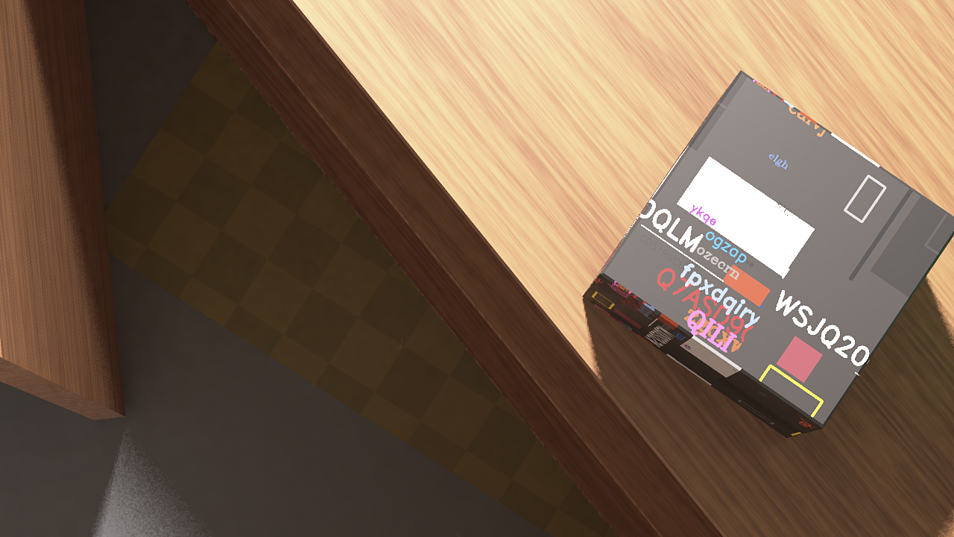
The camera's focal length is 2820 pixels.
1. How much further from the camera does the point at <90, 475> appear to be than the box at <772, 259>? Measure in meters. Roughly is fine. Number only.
0.5
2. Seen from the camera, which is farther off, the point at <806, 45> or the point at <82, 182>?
point at <82, 182>
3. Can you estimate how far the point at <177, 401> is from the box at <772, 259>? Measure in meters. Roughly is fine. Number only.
0.5
